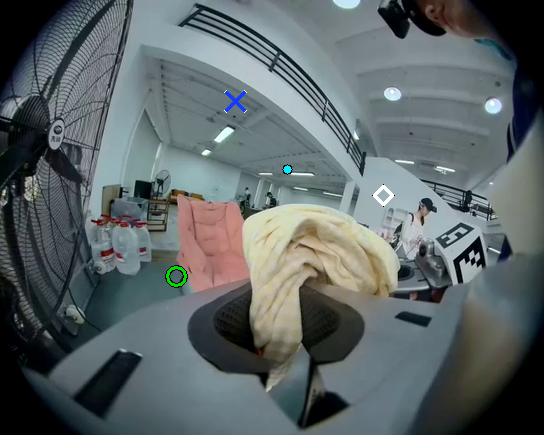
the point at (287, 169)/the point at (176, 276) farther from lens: point at (287, 169)
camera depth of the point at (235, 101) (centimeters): 187
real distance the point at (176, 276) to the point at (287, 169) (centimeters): 504
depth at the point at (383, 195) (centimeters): 362
